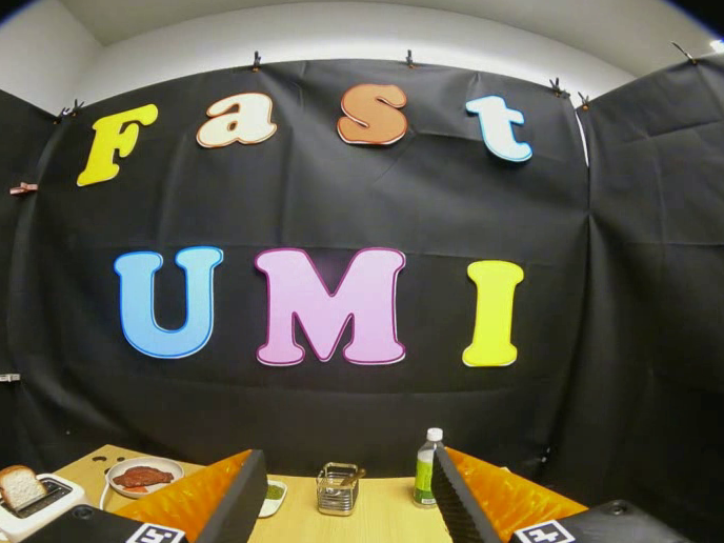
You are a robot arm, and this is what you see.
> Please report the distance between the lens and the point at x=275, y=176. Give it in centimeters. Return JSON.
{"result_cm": 85.3}
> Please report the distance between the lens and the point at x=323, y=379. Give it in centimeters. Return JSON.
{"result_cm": 78.2}
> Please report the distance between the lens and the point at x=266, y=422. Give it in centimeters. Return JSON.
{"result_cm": 75.4}
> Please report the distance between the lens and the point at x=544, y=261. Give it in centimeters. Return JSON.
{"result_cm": 87.8}
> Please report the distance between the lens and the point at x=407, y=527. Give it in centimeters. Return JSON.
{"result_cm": 46.3}
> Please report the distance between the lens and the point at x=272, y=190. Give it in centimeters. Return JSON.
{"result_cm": 84.6}
